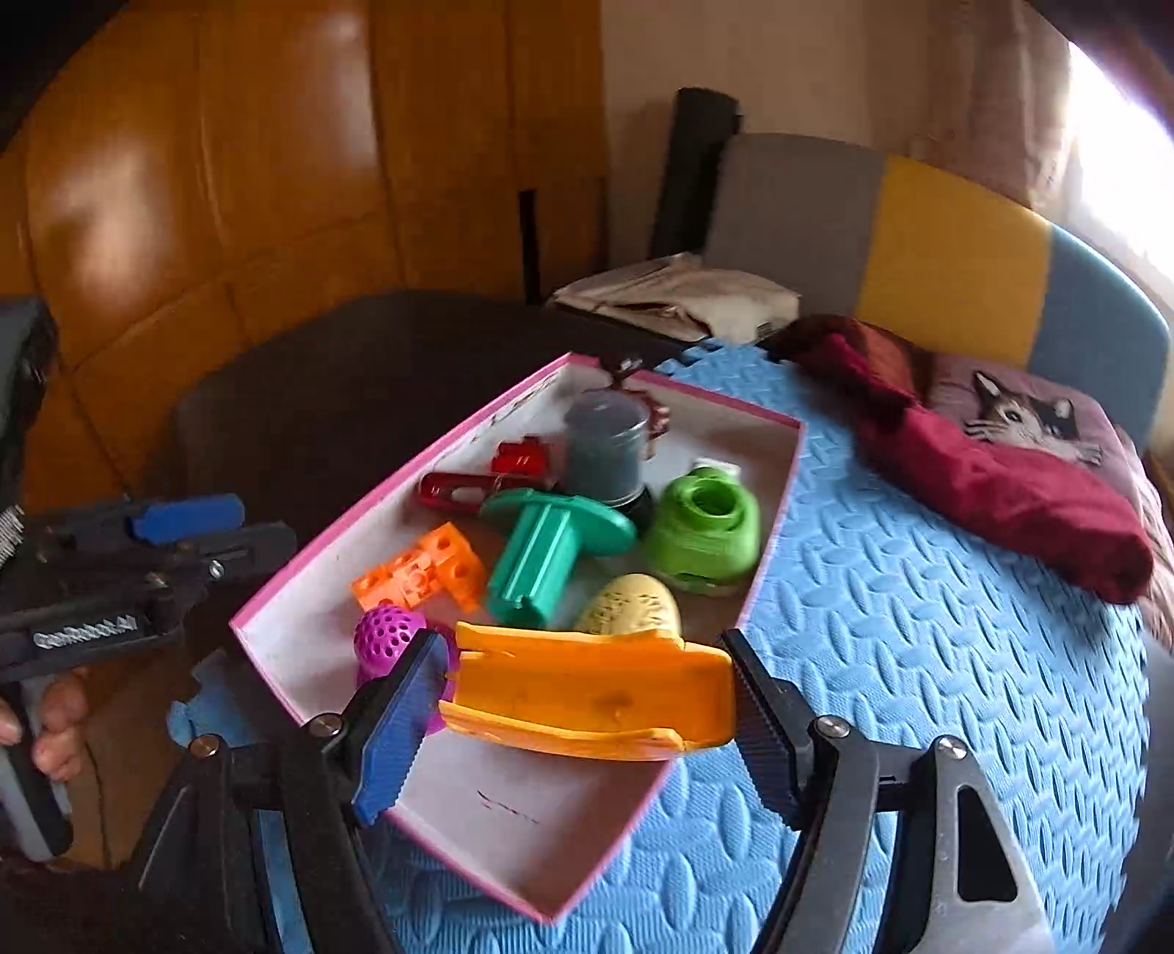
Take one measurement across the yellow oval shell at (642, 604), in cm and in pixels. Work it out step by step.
Real size ≈ 3.5 cm
Endpoints: (589, 604), (676, 604)
Apparent size = 676 - 589 = 87 px
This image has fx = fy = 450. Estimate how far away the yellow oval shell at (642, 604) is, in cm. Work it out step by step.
Distance = focal length * real size / apparent size = 450 * 3.5 / 87 = 18.1 cm
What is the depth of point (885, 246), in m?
0.600
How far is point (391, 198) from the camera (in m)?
0.748
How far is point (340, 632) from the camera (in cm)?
19.4
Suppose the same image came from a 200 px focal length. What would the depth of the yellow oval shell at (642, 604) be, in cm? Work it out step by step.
Distance = focal length * real size / apparent size = 200 * 3.5 / 87 = 8.0 cm
